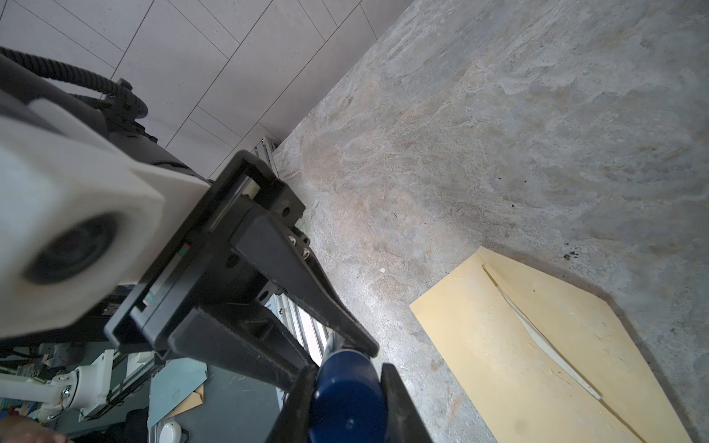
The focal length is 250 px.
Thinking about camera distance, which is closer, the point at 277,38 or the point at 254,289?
the point at 254,289

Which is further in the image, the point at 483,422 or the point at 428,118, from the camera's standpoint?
the point at 428,118

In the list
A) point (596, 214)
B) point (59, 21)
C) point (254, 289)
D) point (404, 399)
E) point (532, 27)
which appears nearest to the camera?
point (404, 399)

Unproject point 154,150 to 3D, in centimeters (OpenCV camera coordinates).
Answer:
(-11.4, -5.1, 15.1)

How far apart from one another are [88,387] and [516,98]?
1.20m

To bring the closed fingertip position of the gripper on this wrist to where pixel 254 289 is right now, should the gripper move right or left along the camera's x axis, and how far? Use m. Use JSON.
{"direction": "left", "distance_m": 0.052}

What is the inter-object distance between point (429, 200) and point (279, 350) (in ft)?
1.02

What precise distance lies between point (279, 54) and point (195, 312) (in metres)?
0.61

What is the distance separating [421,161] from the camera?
396 millimetres

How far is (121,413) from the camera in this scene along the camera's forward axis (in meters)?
0.79

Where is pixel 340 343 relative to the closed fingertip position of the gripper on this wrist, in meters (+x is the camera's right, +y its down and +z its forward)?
(0.000, -0.007, 0.015)

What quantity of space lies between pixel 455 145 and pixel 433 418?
0.34m

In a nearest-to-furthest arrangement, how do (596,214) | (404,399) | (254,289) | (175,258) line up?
(404,399) → (175,258) → (254,289) → (596,214)

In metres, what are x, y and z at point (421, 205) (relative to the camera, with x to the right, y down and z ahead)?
(0.121, -0.047, 0.377)

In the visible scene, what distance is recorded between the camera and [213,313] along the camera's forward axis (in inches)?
4.29

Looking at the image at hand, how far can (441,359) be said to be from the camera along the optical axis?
1.013ft

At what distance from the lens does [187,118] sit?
0.58 metres

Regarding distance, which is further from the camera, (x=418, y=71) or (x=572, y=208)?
(x=418, y=71)

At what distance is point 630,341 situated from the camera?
0.23m

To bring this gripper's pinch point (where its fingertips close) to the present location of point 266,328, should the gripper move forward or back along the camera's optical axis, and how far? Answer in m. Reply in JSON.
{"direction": "forward", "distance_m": 0.047}

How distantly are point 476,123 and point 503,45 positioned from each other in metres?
0.12

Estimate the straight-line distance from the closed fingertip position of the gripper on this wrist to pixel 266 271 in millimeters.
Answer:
49

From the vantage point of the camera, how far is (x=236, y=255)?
0.397 feet

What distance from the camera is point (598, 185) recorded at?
0.27 metres

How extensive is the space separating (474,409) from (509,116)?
0.35 meters

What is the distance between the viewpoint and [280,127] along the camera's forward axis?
672 millimetres

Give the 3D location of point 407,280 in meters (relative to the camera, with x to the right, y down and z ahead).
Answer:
(0.095, 0.057, 0.360)
